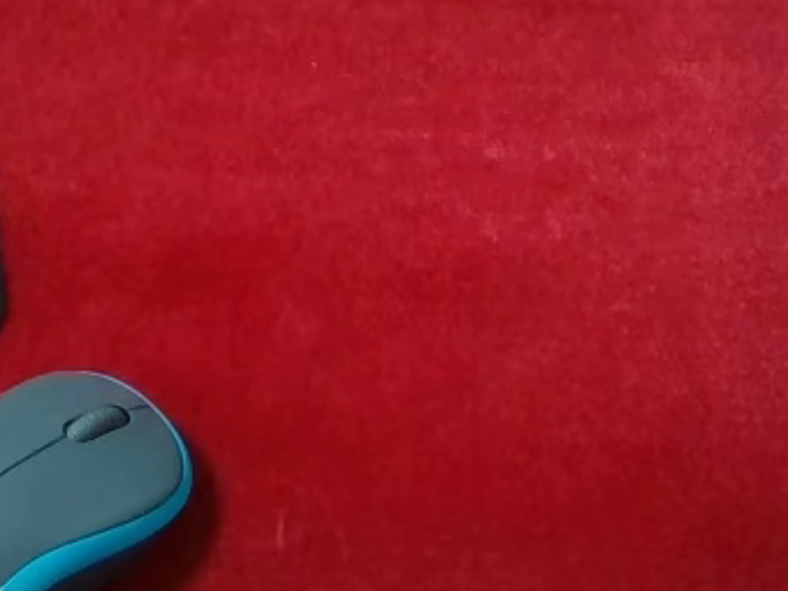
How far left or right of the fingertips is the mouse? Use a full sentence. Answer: Relative to the jaws, the side-to-side position of the mouse is 7.6 cm to the left.
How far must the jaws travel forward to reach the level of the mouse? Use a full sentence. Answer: To be level with the mouse, the gripper must still advance 19.4 cm.
